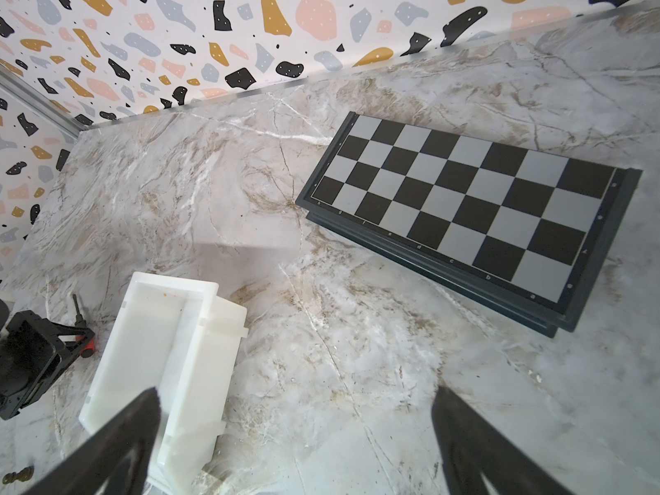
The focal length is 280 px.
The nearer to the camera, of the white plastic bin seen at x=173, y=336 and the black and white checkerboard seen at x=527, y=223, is the black and white checkerboard.
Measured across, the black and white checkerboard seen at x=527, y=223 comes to 5 inches.
